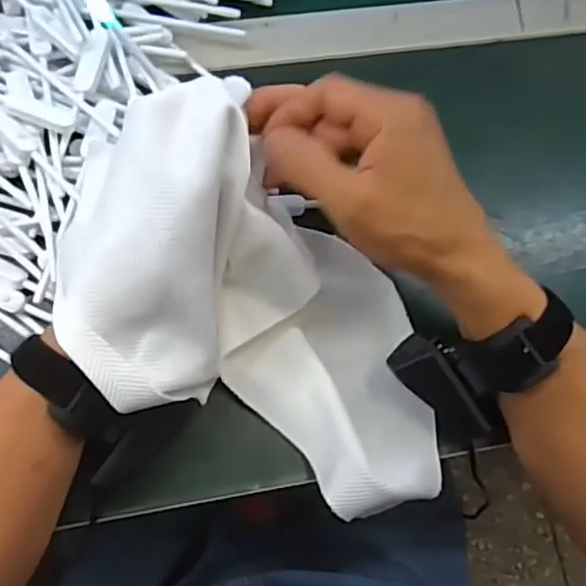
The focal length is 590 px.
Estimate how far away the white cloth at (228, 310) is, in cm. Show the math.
Opposite edges: (138, 97), (430, 498)
True size ≈ 28.2 cm
Apparent size = √((430 - 138)² + (498 - 97)²) = 496 px
Depth = focal length · true size / apparent size = 590 · 28.2 / 496 = 33.5 cm
